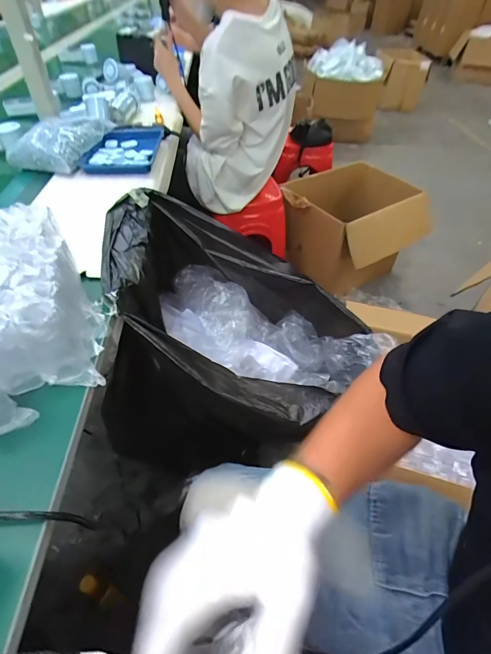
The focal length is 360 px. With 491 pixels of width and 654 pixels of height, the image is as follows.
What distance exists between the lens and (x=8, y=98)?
3.360 feet

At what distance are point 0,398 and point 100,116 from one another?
31.87 inches

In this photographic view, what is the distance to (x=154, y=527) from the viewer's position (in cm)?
82.7

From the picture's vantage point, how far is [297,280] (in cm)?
75.8

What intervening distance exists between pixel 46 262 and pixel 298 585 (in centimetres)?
41.6

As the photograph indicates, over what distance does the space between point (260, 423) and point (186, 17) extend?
73.08 inches

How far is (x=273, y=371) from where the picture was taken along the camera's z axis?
2.383 feet

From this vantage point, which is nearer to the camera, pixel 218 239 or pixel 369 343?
pixel 369 343

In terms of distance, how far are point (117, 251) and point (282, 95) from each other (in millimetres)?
804

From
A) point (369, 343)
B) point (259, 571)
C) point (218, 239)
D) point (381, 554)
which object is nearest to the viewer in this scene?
point (259, 571)

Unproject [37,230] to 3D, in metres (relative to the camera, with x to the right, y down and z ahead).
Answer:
(-0.272, -0.126, 0.467)

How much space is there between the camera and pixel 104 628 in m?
0.761

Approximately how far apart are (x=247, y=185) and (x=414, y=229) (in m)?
0.727

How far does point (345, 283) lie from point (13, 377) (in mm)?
1509

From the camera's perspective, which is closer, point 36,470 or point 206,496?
point 36,470

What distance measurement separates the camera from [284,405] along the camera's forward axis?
624 millimetres

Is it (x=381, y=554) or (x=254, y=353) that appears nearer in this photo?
(x=381, y=554)

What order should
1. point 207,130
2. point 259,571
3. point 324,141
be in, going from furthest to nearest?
point 324,141, point 207,130, point 259,571

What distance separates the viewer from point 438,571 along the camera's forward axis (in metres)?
0.385

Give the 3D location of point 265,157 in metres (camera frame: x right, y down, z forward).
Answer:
(0.065, -0.561, 1.185)

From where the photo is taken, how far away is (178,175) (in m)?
1.208

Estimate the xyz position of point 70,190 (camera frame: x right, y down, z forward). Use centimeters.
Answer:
(-38.8, -30.4, 79.3)

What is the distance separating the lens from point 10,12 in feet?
2.485
